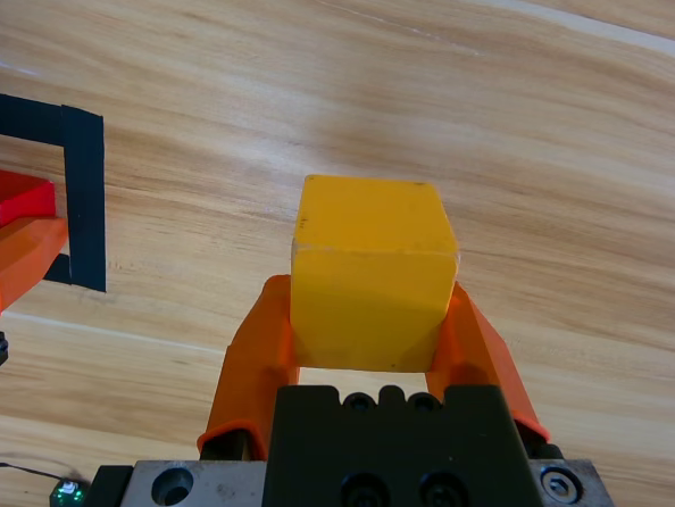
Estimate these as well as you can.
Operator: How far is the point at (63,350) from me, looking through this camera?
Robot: Its depth is about 0.280 m.
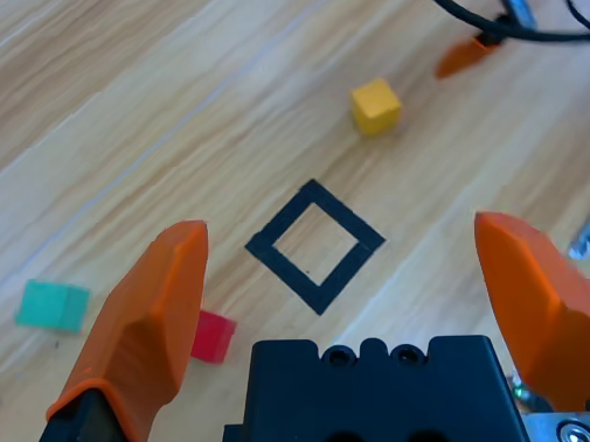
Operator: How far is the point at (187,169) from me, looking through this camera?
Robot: Its depth is about 0.500 m.
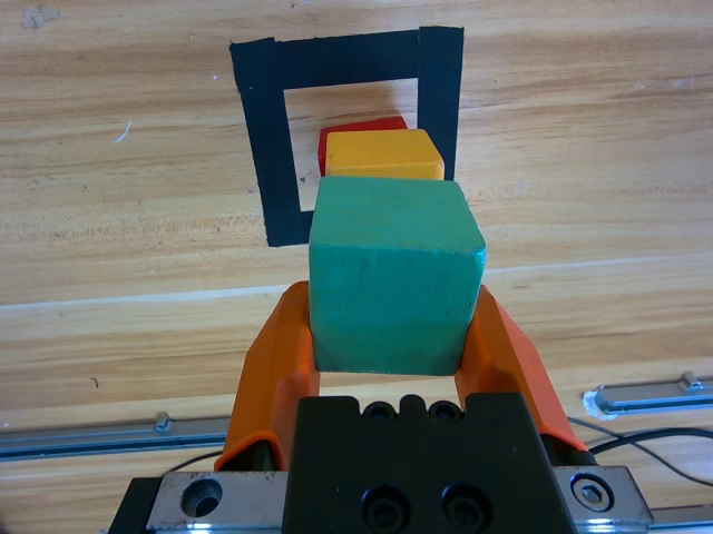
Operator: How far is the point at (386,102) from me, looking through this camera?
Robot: Its depth is about 0.206 m.
